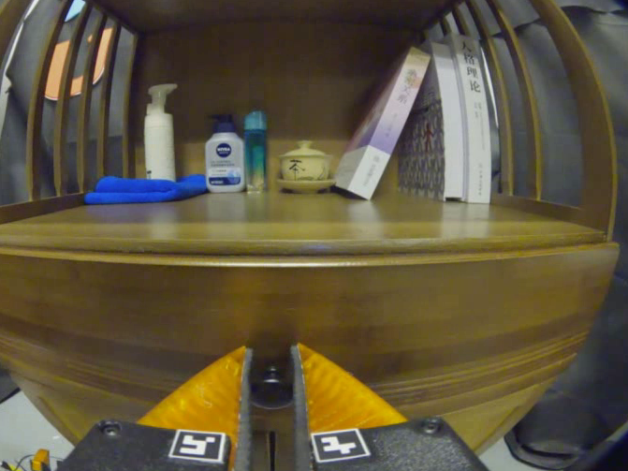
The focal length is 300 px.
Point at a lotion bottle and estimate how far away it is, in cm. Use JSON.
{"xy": [225, 156], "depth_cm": 44.5}
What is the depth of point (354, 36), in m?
0.410
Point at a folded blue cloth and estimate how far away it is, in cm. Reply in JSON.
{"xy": [143, 189], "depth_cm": 35.8}
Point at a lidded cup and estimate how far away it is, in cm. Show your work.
Position in the image: (306, 164)
Opposite edges: (279, 167), (330, 167)
Span in the image = 330 - 279 = 51 px
Real span ~ 7.2 cm
Depth = focal length * real span / span in the image = 300 * 7.2 / 51 = 42.4 cm
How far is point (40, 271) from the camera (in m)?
0.144
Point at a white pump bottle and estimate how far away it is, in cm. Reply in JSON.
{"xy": [159, 135], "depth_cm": 40.0}
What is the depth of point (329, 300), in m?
0.140
